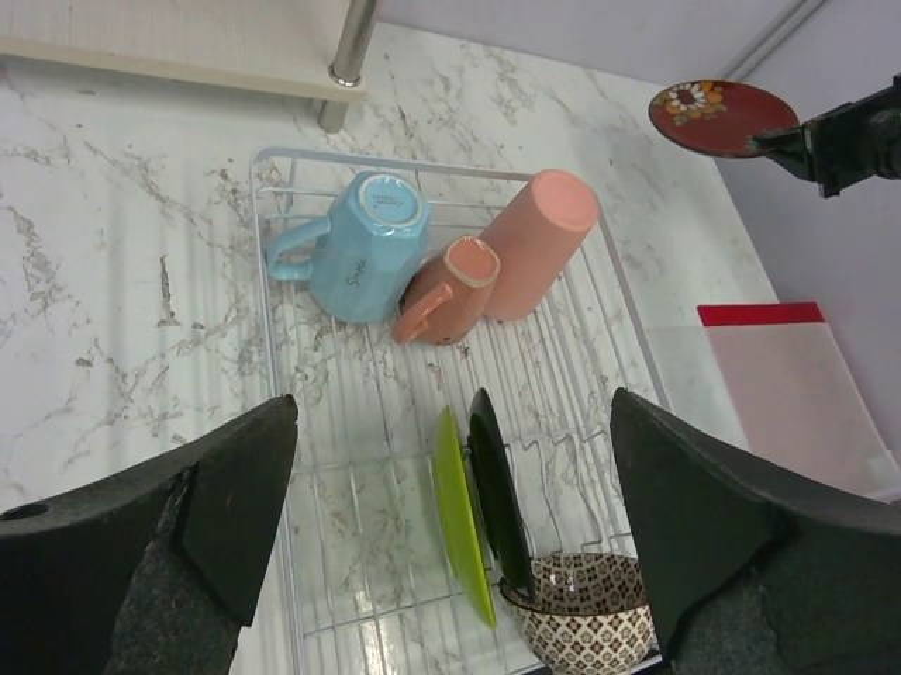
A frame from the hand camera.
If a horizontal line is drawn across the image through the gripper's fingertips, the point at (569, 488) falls below it.
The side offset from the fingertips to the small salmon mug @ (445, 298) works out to 0.008 meters to the left.
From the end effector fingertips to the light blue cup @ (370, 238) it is 0.251 meters.
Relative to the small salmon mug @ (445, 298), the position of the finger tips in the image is lower.
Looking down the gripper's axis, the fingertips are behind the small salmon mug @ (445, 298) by 0.211 meters.
